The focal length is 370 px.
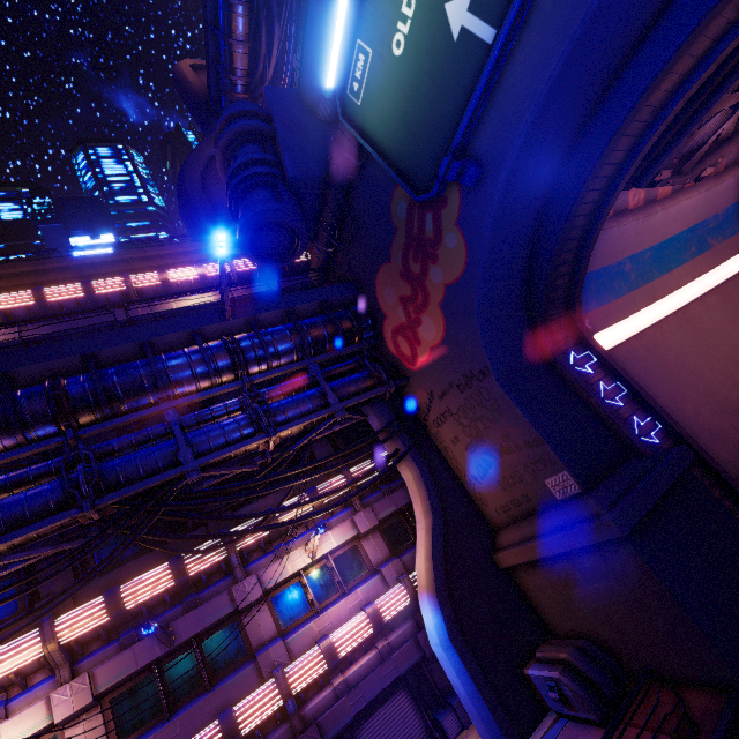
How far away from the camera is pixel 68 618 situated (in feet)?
35.7

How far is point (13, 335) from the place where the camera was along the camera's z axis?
51.1ft

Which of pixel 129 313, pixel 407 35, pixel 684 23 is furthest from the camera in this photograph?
pixel 129 313

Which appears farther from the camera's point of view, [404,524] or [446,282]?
[404,524]

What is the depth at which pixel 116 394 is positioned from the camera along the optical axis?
11.0 meters

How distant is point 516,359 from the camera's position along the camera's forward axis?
1187 centimetres

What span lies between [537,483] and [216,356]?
1106 cm

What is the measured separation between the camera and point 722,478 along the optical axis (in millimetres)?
11227

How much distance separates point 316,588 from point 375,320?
426 inches

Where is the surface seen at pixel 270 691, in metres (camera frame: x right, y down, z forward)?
(-2.99, 9.75, 11.20)

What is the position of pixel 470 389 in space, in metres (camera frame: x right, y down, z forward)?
(3.36, 0.67, 12.30)

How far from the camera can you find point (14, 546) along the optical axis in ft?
30.5

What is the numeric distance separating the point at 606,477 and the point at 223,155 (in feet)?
61.3

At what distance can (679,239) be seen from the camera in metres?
16.9

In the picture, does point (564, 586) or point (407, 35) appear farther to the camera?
point (564, 586)

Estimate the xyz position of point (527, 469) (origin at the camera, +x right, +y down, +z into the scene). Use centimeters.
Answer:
(483, 306, 1131)

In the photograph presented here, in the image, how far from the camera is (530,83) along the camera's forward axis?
26.4 ft

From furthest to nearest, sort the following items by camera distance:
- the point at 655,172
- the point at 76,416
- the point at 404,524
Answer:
the point at 404,524 > the point at 655,172 > the point at 76,416

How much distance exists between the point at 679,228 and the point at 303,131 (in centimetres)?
1721

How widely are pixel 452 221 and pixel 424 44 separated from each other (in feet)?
13.8

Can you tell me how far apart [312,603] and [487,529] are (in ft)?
22.9

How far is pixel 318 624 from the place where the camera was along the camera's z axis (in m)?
12.9

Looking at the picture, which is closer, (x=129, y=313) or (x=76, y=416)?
(x=76, y=416)
